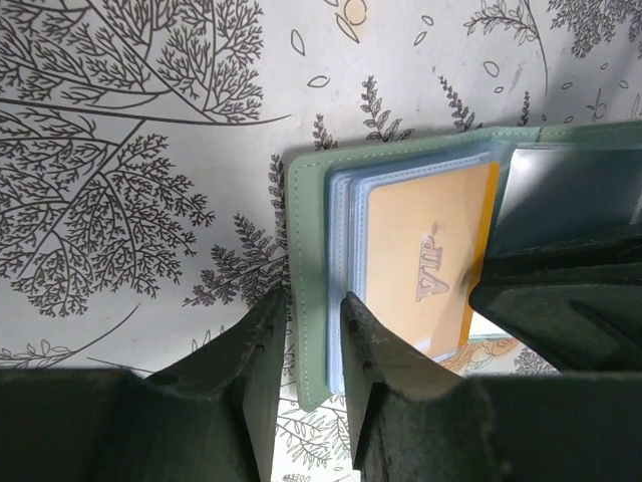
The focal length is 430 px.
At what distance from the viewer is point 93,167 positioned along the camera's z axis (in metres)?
0.107

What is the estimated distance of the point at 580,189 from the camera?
0.171 metres

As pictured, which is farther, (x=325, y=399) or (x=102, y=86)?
(x=325, y=399)

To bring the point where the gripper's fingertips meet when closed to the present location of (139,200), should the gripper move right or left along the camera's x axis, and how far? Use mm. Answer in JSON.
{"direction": "left", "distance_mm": 45}

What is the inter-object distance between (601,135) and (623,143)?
0.014 metres

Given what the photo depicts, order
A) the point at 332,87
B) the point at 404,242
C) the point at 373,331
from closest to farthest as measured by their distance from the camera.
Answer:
the point at 373,331 < the point at 332,87 < the point at 404,242

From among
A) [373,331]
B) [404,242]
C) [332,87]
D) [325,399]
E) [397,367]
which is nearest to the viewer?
[397,367]

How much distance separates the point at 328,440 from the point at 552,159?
15.4 centimetres

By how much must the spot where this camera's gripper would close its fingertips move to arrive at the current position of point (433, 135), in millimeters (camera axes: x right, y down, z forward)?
(43, -57, 3)

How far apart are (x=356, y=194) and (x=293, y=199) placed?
2.0cm

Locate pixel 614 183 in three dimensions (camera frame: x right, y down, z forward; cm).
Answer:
(11.8, -2.3, 17.3)

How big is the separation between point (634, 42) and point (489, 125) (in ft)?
0.260

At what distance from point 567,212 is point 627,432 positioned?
16.7 cm

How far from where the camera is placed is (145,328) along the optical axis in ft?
0.435

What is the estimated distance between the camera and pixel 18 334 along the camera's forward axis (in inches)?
4.56

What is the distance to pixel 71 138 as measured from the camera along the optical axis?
10.2 cm

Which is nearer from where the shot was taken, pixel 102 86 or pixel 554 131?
pixel 102 86

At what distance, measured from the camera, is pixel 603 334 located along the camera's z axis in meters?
0.154

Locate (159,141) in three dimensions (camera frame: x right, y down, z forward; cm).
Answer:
(-4.2, -2.6, 11.2)

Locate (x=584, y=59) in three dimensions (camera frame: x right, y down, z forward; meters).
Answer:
(0.104, -0.071, 0.170)

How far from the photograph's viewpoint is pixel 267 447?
96 mm

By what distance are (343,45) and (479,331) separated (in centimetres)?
14.0

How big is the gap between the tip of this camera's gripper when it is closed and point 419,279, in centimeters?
4.4

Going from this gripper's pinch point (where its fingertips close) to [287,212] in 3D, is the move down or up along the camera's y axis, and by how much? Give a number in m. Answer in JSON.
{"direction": "up", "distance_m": 0.029}

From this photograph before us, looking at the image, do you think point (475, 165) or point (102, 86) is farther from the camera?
point (475, 165)

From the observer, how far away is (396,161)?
5.70 inches

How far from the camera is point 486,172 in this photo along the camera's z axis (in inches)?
6.17
